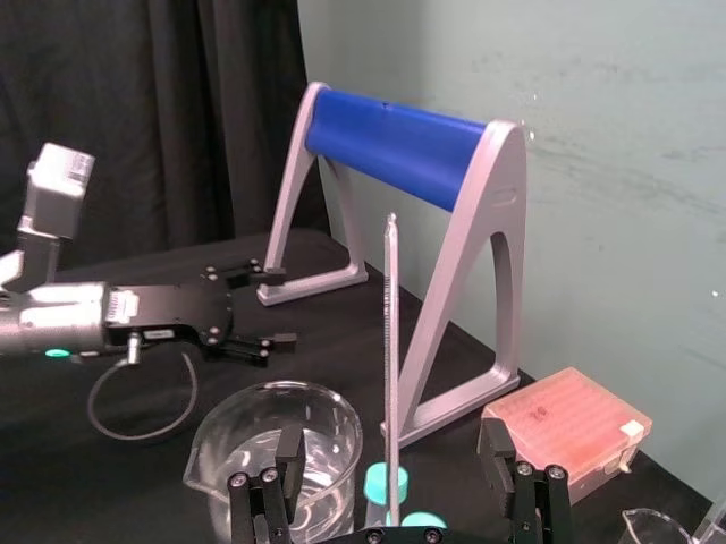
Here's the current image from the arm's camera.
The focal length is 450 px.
[INFO] the spot at (140, 221) behind the spot at (505, 234) (depth) (millimetres): 760
[INFO] the spot at (627, 107) depth value (millimetres): 584
[INFO] the spot at (667, 325) depth value (millimetres): 609
